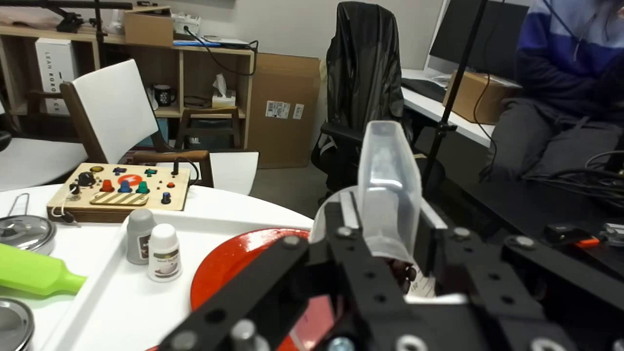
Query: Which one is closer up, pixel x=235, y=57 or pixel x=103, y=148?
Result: Pixel x=103, y=148 is in front.
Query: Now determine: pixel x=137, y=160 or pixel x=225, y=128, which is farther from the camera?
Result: Looks like pixel x=225, y=128.
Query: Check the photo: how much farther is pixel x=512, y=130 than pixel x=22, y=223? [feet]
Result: 2.8 feet behind.
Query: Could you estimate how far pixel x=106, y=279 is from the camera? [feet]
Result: Its depth is about 1.5 feet.
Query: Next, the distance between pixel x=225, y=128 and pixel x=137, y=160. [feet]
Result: Straight line: 3.2 feet.
